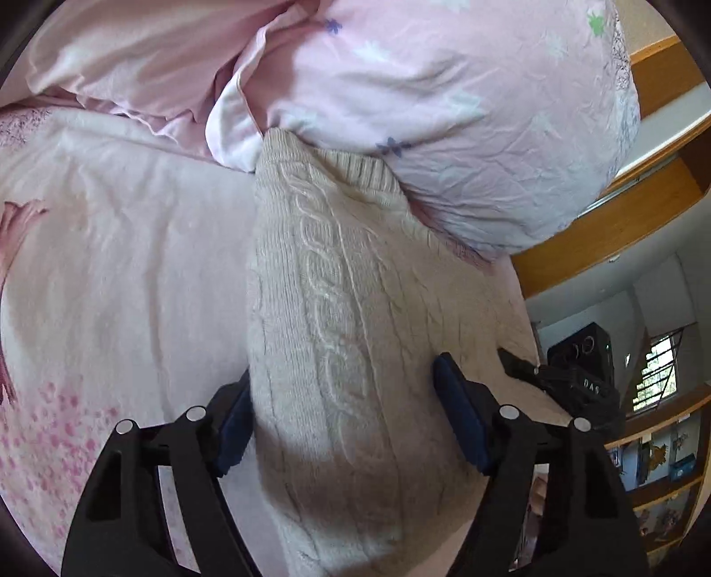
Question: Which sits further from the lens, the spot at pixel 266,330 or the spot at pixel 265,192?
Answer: Probably the spot at pixel 265,192.

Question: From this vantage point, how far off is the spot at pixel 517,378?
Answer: 8 inches from the camera.

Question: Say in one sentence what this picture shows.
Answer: A black two-fingered gripper is positioned over a cream knitted garment on a bed with pale pink bedding.

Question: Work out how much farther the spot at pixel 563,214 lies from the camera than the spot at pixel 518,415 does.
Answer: That's about 7 inches.

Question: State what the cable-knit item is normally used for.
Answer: It is normally worn as clothing to keep a person warm.

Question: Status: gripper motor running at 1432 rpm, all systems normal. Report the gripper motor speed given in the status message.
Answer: 1432 rpm

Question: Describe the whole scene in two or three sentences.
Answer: A cream cable-knit garment lies on a pale bed with pink patterns, next to pink bedding with small floral designs. Black gripper fingers with dark blue pads reach in from the bottom of the view. On the right, a room with wooden trim, shelves and a bright window appears tilted by the wide-angle lens.

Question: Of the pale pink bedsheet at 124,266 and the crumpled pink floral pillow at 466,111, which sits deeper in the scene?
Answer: It's the crumpled pink floral pillow.

